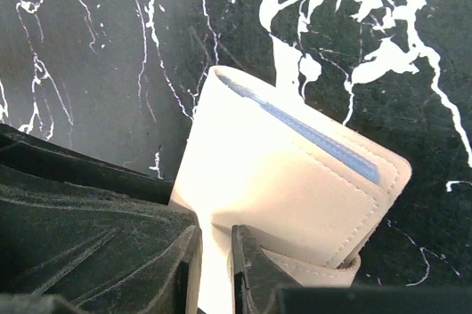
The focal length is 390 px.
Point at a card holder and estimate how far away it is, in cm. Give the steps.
Pixel: (285, 175)
Edge pixels: (180, 167), (358, 267)
Size in pixels = √((358 - 180)² + (267 - 167)²) = 204 px
Physical size ≈ 7.8 cm
Depth = focal length · physical size / size in pixels = 390 · 7.8 / 204 = 14.9 cm
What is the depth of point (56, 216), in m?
0.12
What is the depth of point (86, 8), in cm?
17.1
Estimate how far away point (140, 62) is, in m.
0.17
